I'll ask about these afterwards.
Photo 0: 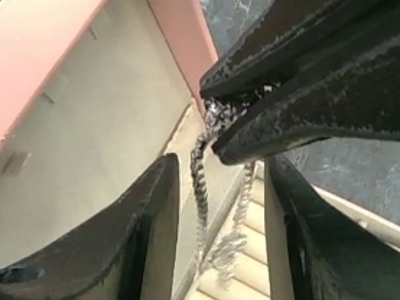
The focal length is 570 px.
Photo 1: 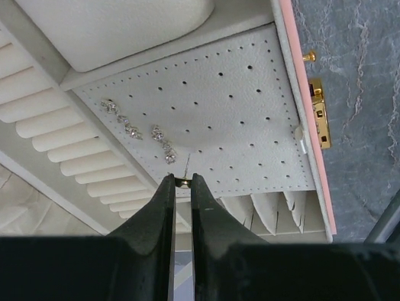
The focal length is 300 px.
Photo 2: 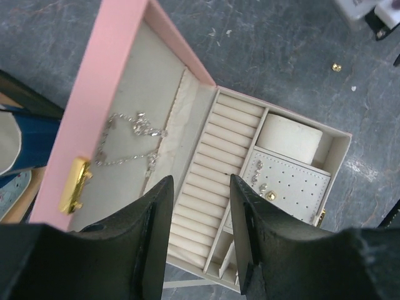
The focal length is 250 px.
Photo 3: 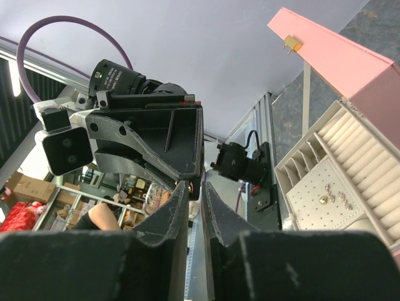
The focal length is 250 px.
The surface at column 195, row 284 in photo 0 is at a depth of 28.8 cm.
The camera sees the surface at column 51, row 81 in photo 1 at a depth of 13.1 cm.
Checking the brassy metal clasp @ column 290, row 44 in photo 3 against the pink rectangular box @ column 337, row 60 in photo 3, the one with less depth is the pink rectangular box.
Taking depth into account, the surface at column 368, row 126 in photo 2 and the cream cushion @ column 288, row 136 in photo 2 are 15.8 cm apart.
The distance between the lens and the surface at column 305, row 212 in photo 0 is 10.1 cm.
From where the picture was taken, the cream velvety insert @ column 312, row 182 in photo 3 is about 37.7 cm away.
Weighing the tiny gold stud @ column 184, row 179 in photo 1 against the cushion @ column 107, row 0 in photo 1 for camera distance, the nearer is the cushion.
